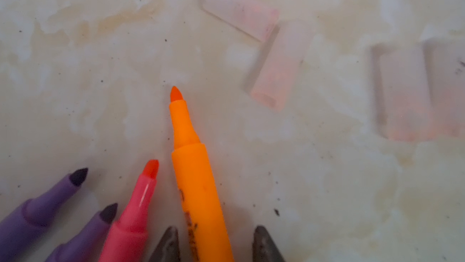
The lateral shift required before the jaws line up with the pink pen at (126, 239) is 3.2cm left.
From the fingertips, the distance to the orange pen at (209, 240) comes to 1.0cm.
